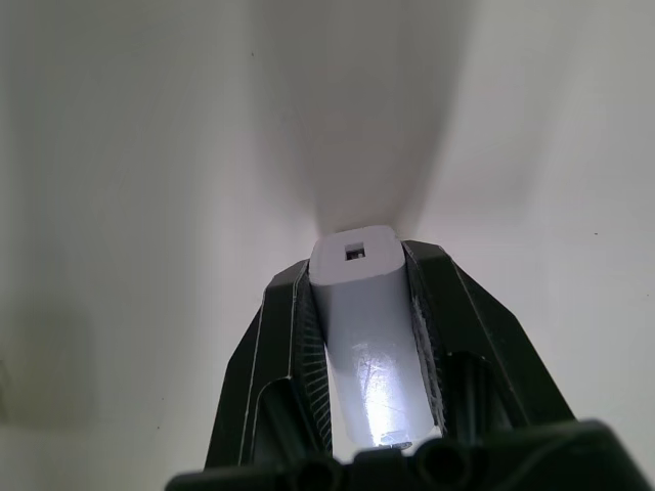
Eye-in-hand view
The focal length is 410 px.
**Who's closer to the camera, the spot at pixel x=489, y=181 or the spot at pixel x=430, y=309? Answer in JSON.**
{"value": "spot at pixel x=430, y=309"}

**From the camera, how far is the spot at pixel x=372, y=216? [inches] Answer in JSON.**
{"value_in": 4.2}

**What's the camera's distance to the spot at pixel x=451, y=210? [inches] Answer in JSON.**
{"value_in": 4.0}

